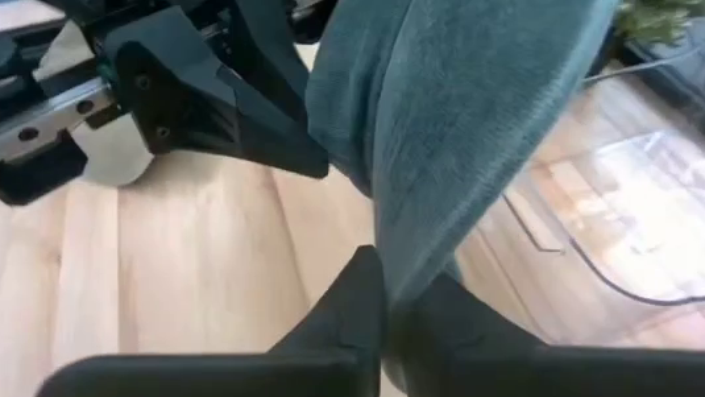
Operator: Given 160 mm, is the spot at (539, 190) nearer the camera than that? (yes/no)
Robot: No.
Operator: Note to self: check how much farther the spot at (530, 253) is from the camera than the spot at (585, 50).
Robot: 258 mm.
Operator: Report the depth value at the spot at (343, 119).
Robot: 128 mm.
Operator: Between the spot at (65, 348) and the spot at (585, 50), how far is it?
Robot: 360 mm.
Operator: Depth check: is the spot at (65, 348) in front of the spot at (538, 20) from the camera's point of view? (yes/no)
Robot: No.
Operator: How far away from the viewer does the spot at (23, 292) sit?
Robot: 328 mm.
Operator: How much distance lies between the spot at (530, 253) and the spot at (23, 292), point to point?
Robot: 395 mm.
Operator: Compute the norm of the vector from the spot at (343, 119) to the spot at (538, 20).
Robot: 63 mm.
